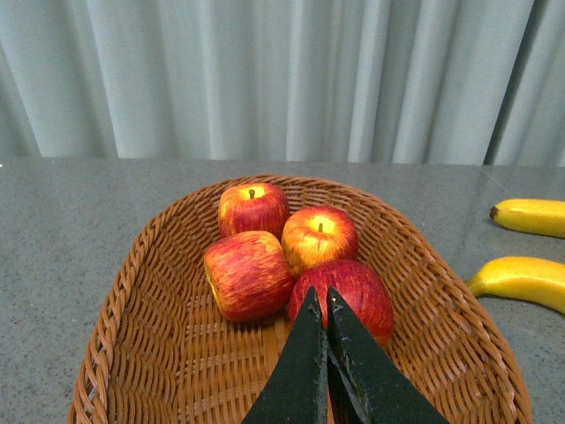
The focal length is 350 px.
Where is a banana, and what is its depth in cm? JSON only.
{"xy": [526, 278], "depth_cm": 30.9}
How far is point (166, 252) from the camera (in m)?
0.309
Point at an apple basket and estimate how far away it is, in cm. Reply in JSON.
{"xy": [165, 361], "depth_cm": 23.9}
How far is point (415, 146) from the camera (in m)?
0.612
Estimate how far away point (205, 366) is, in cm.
24.9
